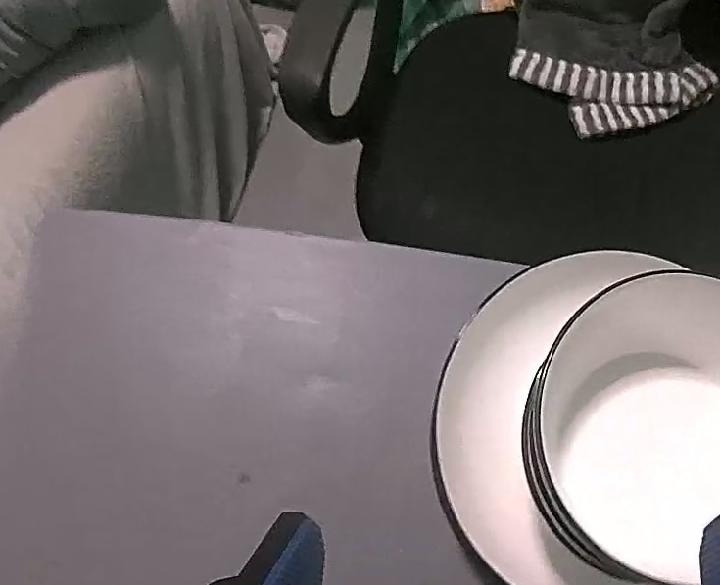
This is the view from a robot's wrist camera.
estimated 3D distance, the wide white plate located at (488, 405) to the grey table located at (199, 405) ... 15.5 centimeters
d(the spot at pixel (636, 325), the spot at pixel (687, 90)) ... 55.8 centimeters
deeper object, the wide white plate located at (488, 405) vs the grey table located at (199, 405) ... the grey table
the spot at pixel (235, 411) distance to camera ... 31.2 centimeters
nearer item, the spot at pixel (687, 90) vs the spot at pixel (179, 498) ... the spot at pixel (179, 498)
